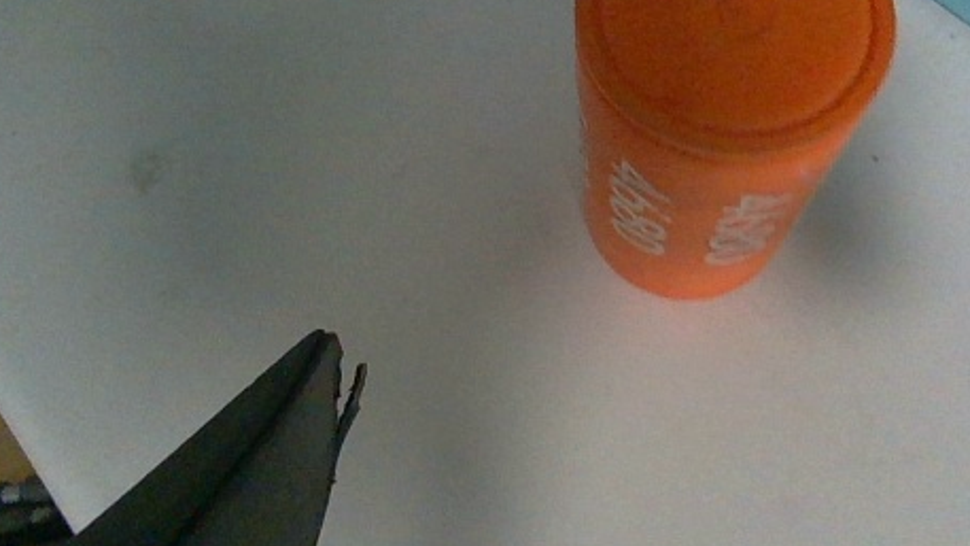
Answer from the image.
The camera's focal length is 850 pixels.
How far are the gripper fingertips from the orange cylinder seen at (733, 9)?
5 centimeters
